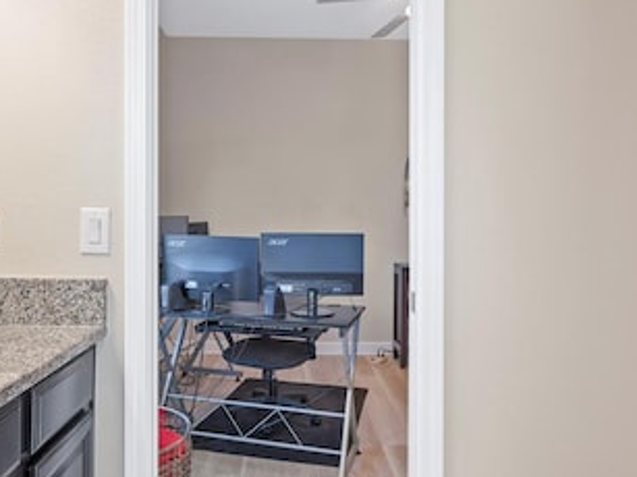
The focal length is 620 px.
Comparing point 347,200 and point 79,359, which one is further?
point 347,200

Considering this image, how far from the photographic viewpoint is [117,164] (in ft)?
5.72

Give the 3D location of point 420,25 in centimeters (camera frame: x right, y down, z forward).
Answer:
(29, -62, 178)

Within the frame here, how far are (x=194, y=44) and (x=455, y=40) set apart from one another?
4051 millimetres

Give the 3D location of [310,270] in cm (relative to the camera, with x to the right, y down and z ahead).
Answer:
(-5, 16, 321)

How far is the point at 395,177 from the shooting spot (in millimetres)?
5529

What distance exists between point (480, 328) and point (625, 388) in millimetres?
459

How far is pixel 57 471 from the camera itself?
1455mm

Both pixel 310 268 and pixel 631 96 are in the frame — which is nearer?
pixel 631 96

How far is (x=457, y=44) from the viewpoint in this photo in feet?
5.88

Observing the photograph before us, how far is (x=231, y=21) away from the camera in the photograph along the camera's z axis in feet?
16.0

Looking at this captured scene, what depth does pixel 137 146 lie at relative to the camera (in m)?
1.73

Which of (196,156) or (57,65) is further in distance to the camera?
(196,156)

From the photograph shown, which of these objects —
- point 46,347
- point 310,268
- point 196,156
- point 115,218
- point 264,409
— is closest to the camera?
point 46,347

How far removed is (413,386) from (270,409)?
2162 millimetres

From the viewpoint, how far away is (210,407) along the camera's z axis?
396 centimetres

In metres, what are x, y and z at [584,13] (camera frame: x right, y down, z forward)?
(0.77, -0.66, 1.82)

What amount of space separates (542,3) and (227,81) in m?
3.95

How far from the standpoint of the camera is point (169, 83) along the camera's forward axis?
5355 mm

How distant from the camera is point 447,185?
1.81 meters

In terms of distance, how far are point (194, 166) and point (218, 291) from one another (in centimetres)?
239

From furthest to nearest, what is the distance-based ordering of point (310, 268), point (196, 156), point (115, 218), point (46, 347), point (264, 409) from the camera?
point (196, 156) > point (264, 409) > point (310, 268) > point (115, 218) > point (46, 347)

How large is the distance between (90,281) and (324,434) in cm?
214
